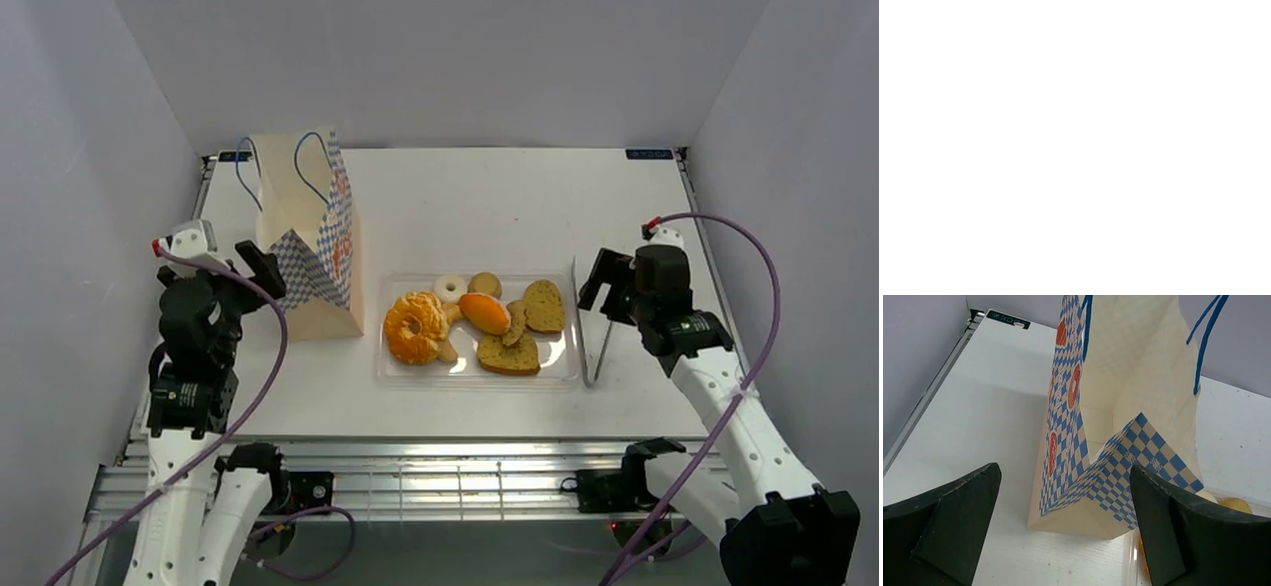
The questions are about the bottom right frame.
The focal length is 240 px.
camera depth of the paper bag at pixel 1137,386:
40.8 cm.
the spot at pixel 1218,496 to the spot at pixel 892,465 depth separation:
10.6 cm.
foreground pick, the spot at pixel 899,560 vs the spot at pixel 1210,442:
The spot at pixel 899,560.
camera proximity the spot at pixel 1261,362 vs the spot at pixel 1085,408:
The spot at pixel 1085,408.
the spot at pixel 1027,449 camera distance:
46.1 cm.
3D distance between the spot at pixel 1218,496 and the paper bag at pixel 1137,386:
30.5 cm.
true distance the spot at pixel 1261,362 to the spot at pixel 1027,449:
65.4 cm.
